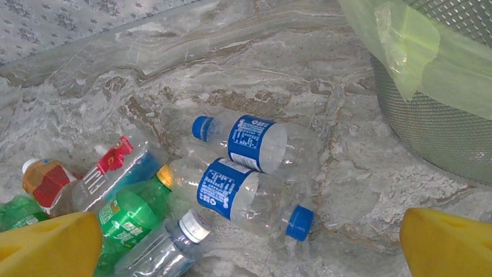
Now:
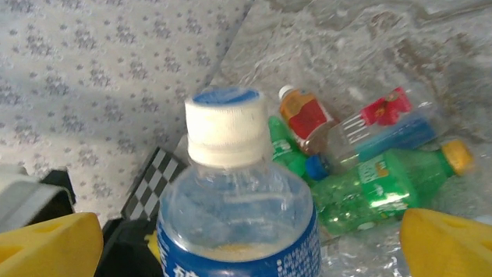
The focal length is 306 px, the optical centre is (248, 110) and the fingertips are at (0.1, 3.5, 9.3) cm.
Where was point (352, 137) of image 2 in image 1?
[92, 189]
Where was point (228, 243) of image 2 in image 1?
out of view
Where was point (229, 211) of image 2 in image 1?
out of view
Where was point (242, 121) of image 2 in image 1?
out of view
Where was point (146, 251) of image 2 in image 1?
out of view
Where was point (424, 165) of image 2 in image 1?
[148, 191]
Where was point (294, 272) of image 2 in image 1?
out of view
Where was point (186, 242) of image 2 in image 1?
out of view
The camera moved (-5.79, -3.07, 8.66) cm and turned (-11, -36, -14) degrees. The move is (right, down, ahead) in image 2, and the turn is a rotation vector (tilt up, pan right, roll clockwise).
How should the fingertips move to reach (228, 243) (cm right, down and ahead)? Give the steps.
In image 1: out of view, so can't triangulate
Depth ≈ 10.6 cm
Right of the camera = (x - centre x) · depth / focal length = (228 - 248) · 10.6 / 306 = -0.7 cm
Down from the camera = (y - centre y) · depth / focal length = (243 - 110) · 10.6 / 306 = 4.6 cm
Offset = (right, down, depth) - fingertips = (-0.7, 4.6, 10.6) - (0.1, 3.5, 9.3) = (-0.8, 1.1, 1.3) cm
Between the fingers? maybe
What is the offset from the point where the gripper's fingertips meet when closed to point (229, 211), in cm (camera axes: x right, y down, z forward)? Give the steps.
In image 1: out of view, so can't triangulate
Depth ≈ 11.2 cm
Right of the camera = (x - centre x) · depth / focal length = (229 - 248) · 11.2 / 306 = -0.7 cm
Down from the camera = (y - centre y) · depth / focal length = (211 - 110) · 11.2 / 306 = 3.7 cm
Offset = (right, down, depth) - fingertips = (-0.7, 3.7, 11.2) - (0.1, 3.5, 9.3) = (-0.8, 0.2, 1.9) cm
Between the fingers? no
